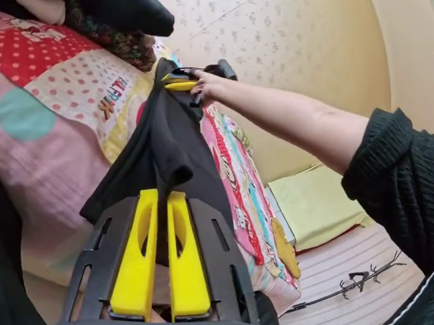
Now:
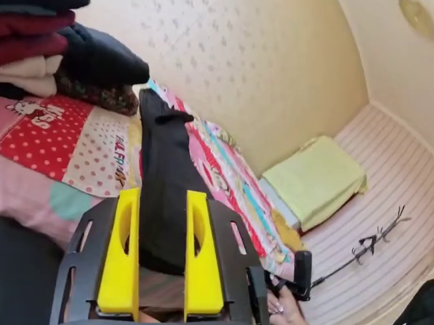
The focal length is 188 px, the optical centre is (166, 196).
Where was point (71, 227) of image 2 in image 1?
[15, 150]
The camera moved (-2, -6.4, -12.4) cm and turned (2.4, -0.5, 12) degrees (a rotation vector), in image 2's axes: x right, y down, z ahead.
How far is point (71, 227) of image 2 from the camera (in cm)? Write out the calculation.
In image 1: (15, 150)
Lens distortion: too large to triangulate
Estimated depth ≈ 30.4 cm
